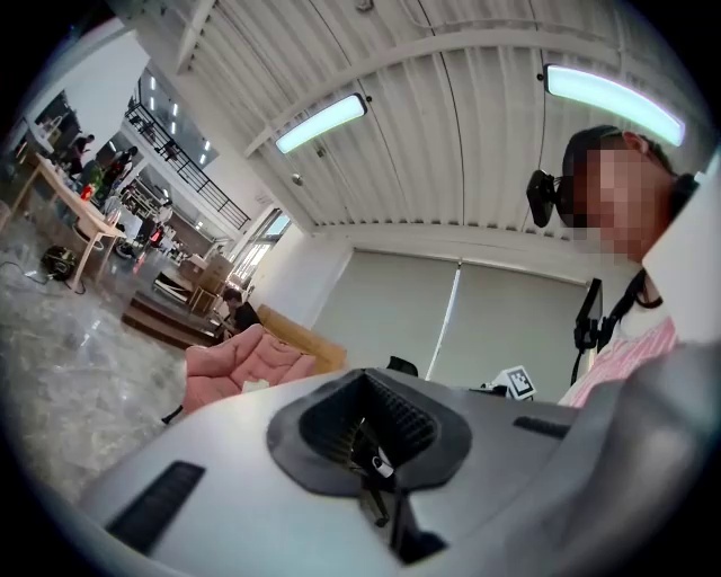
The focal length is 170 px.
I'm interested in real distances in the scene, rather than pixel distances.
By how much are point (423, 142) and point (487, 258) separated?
1497 millimetres

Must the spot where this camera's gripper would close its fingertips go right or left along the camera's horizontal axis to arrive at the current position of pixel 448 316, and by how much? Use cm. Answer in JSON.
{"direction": "right", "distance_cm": 97.9}

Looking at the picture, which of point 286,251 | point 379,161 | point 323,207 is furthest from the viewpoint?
point 286,251

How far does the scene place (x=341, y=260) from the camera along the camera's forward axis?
9.050 ft

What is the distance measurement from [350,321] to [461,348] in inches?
52.69

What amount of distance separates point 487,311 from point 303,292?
2.53 m

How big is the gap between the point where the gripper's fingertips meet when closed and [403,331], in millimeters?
1860

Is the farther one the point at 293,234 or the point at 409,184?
the point at 293,234

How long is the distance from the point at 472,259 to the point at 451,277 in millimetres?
378

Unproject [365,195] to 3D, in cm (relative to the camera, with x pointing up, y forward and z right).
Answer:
(124.7, 217.1, 8.5)

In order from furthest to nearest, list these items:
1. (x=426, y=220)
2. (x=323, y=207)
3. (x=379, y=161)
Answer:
(x=323, y=207), (x=426, y=220), (x=379, y=161)

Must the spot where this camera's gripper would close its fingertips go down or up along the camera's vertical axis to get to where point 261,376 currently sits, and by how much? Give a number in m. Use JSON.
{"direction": "down", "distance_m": 0.622}

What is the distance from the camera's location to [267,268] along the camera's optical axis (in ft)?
11.52

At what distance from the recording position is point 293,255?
3.34 metres

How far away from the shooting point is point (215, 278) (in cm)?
249.7

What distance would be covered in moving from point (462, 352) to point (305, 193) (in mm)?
3152

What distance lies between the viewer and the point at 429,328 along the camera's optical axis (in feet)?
5.72

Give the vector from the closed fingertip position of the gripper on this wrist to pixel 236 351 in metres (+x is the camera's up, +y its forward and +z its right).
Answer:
(-0.431, 0.933, -0.919)

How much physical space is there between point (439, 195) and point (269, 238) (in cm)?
473.7

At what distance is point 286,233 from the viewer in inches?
157.63

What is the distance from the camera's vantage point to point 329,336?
2.19 meters

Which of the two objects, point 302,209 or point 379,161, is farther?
point 302,209

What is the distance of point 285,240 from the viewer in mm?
3845

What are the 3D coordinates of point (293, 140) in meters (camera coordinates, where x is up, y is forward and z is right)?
(1.512, 1.368, -0.683)

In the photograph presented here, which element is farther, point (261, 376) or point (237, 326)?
point (237, 326)

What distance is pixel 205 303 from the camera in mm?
2299

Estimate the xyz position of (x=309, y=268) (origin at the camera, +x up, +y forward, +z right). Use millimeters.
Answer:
(300, 2906, -884)
